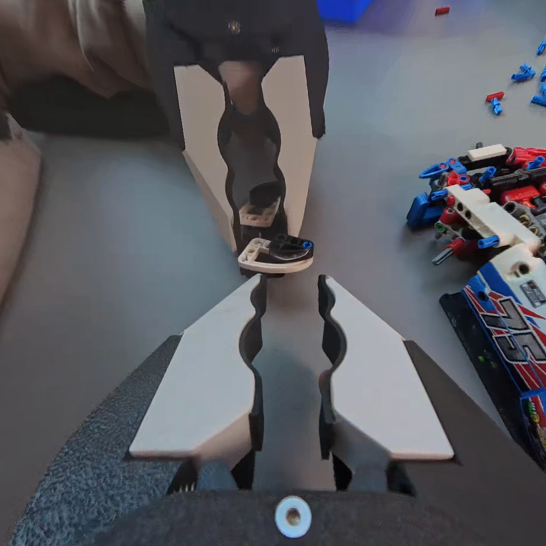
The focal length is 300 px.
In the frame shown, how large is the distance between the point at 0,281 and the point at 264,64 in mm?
217

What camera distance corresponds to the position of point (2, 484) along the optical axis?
15.2cm

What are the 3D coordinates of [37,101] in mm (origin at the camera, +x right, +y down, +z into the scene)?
(-207, -149, 306)

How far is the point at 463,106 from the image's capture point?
0.273m

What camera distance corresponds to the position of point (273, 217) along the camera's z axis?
0.200 m

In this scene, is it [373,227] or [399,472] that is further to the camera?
[373,227]

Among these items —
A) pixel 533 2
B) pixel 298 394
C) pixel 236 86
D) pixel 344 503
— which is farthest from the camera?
pixel 533 2

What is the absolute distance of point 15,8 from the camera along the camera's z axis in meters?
0.259

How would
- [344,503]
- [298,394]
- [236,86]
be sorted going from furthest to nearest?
1. [236,86]
2. [298,394]
3. [344,503]

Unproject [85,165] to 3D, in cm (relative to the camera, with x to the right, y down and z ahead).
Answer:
(-15.6, -8.8, 28.2)

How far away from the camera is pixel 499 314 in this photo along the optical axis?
144mm

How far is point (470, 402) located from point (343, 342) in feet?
0.120

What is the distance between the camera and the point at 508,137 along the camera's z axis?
0.809 feet

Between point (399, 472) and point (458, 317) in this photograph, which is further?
point (458, 317)

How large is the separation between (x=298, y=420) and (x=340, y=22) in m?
0.427

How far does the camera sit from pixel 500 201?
0.607ft

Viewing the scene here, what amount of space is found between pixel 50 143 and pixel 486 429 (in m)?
0.375

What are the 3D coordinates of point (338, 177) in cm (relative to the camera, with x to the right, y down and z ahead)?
(5.3, -7.2, 24.3)

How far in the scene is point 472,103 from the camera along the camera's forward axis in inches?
10.78

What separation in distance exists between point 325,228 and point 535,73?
27.0cm

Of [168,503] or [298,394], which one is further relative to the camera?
[298,394]

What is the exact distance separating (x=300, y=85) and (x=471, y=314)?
16.0 cm

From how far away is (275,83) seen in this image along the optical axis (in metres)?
0.175
